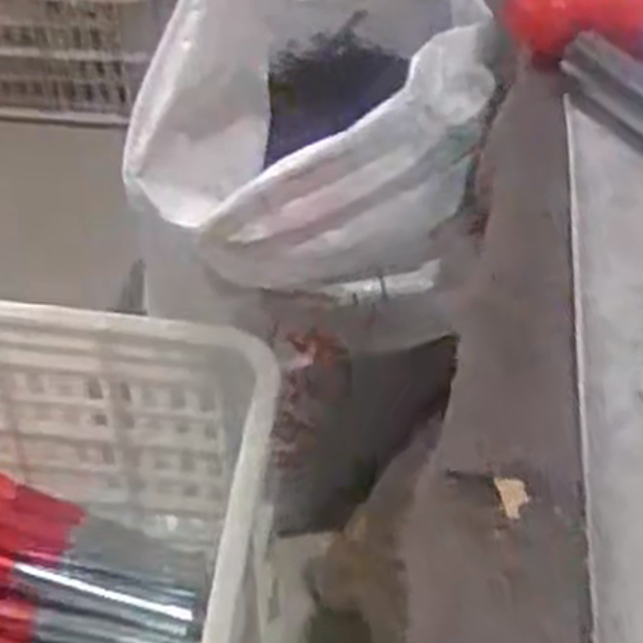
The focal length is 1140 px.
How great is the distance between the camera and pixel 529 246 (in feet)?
1.647

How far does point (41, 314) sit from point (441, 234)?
283mm

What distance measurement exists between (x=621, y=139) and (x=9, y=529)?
1.995ft

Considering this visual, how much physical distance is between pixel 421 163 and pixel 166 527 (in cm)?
40.8

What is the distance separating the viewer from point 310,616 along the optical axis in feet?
3.463

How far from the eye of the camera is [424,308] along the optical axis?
0.815m

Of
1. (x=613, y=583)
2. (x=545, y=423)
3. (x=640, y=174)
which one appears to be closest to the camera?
(x=613, y=583)

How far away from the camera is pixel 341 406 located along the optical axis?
973 millimetres

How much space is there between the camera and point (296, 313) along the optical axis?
847 mm

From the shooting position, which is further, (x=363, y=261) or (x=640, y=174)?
(x=363, y=261)

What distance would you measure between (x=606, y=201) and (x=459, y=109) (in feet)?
0.869

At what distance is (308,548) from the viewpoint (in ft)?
3.475

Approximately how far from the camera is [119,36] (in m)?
1.387

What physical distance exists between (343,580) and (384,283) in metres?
0.342

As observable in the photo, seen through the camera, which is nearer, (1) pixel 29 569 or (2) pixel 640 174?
(2) pixel 640 174

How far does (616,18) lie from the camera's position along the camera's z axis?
1.845ft

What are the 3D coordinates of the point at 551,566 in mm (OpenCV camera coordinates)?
(78, 83, 390)

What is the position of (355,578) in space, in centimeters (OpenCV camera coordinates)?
(3.1, 22.7, 103.5)

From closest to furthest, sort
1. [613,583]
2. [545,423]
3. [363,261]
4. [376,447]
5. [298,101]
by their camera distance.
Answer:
[613,583] → [545,423] → [363,261] → [376,447] → [298,101]

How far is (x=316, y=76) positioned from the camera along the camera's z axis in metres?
1.156

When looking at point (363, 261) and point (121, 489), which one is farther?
point (121, 489)

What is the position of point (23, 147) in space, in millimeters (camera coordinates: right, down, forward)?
(-377, -223, 1479)

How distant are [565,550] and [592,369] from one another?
79mm
